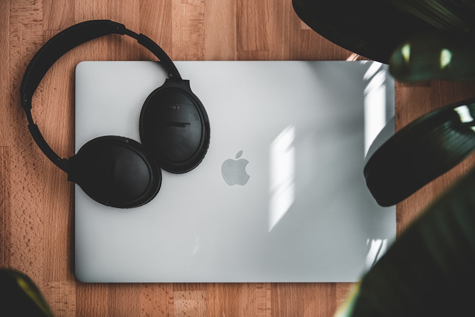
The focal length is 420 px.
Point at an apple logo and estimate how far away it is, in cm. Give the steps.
Pixel: (235, 170)
Edges: (234, 184), (237, 152)
Size in the image = √((237 - 234)² + (184 - 152)²) = 32 px
Actual size ≈ 3.5 cm
Depth = focal length · actual size / size in the image = 420 · 3.5 / 32 = 45.9 cm
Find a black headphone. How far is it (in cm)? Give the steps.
Pixel: (121, 154)
Edges: (45, 44), (172, 172)
Size in the image = √((172 - 45)² + (172 - 44)²) = 180 px
Actual size ≈ 18.8 cm
Depth = focal length · actual size / size in the image = 420 · 18.8 / 180 = 43.9 cm
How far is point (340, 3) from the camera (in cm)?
36.5
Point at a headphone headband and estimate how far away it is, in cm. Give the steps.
Pixel: (62, 48)
Edges: (21, 105), (127, 28)
Size in the image = √((127 - 21)² + (105 - 28)²) = 131 px
Actual size ≈ 13.9 cm
Depth = focal length · actual size / size in the image = 420 · 13.9 / 131 = 44.6 cm
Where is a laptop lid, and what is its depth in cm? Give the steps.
Pixel: (243, 175)
Edges: (77, 201), (393, 129)
Size in the image = √((393 - 77)² + (201 - 129)²) = 324 px
Actual size ≈ 35.1 cm
Depth = focal length · actual size / size in the image = 420 · 35.1 / 324 = 45.5 cm
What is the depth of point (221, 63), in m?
0.461
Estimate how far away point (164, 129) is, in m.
0.439
